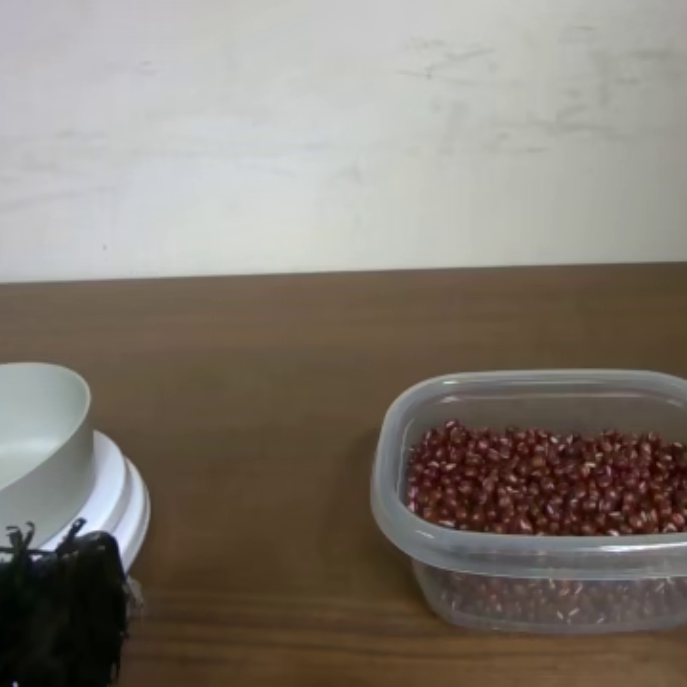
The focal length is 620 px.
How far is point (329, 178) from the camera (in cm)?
58.6
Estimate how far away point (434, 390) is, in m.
0.309
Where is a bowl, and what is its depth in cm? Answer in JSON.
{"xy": [560, 584], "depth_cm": 23.5}
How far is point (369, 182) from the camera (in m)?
0.587
